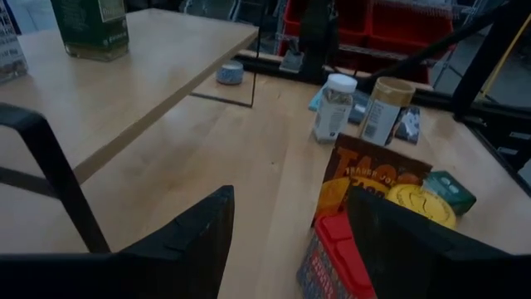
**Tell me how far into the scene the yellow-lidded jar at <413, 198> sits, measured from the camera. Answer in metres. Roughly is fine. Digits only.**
0.20

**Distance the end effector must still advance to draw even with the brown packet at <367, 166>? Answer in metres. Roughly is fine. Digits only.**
0.12

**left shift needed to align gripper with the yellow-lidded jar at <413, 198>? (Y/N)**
N

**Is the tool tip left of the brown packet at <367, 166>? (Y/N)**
Y

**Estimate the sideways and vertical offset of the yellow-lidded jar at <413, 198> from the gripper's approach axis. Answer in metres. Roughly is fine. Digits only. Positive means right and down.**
(0.10, 0.05)

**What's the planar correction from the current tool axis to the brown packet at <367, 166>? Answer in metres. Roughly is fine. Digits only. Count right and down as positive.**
(0.08, 0.04)

